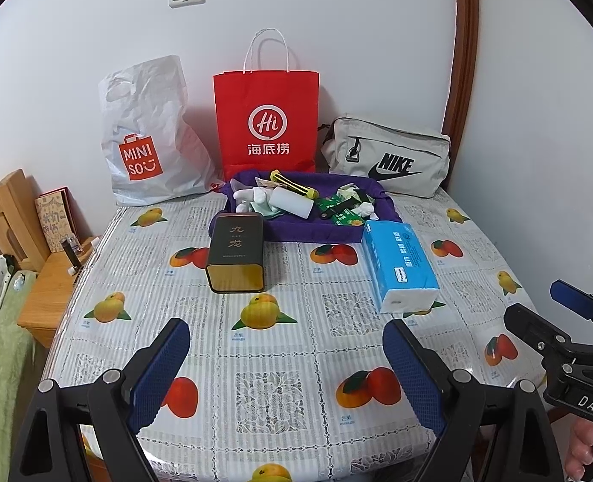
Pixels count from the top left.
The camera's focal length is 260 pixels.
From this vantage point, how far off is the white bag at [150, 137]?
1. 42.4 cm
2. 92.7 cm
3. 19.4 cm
1
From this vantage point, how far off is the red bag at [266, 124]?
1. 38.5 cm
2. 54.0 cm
2
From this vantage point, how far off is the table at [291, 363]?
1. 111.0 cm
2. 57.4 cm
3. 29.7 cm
3
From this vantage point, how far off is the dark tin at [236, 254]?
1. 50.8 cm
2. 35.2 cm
2
